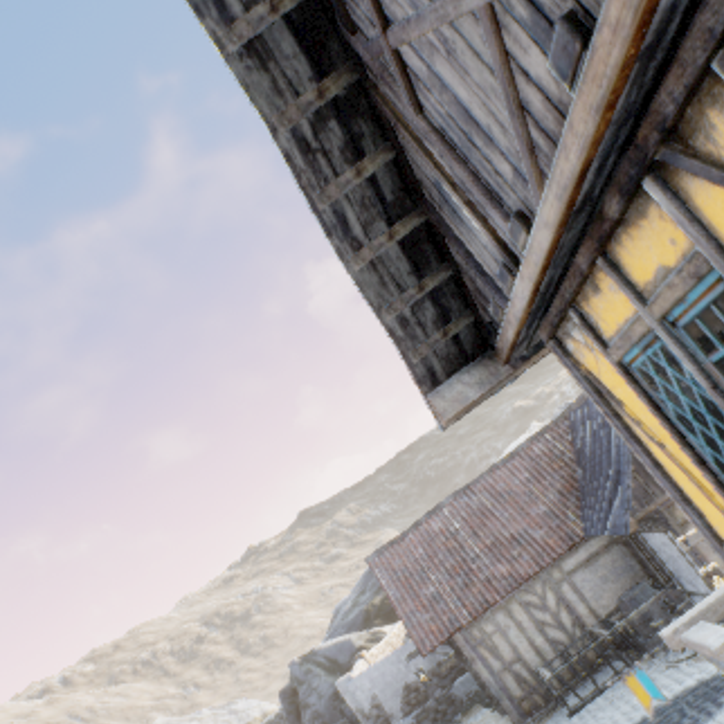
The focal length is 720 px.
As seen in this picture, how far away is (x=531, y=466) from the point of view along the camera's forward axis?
850 inches

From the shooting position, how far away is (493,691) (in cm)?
1801

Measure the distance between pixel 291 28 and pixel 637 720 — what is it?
14.2 meters

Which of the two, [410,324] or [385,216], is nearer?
[385,216]

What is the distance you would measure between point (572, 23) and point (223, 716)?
157 ft

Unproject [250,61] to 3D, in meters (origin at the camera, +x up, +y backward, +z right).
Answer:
(1.58, -4.11, -0.60)

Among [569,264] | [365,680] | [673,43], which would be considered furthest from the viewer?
[365,680]

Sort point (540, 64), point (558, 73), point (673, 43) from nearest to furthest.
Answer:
point (673, 43) → point (558, 73) → point (540, 64)

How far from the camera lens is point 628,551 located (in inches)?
734

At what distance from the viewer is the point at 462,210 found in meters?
4.31

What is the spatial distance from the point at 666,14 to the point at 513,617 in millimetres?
18409

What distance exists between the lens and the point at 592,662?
59.0ft

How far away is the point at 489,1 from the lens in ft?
8.66

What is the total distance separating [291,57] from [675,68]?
7.80 feet

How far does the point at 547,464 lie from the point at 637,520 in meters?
6.44

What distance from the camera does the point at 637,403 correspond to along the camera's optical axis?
4.45m

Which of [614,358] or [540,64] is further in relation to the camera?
[614,358]

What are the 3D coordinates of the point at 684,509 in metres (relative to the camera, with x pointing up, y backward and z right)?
(-1.01, -4.74, 2.17)

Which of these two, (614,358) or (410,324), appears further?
(410,324)

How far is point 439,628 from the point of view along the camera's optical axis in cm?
1864

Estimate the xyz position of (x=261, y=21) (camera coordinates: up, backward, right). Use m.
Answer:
(1.75, -4.03, -0.52)

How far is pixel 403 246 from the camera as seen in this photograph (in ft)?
16.2

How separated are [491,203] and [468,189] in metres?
0.30
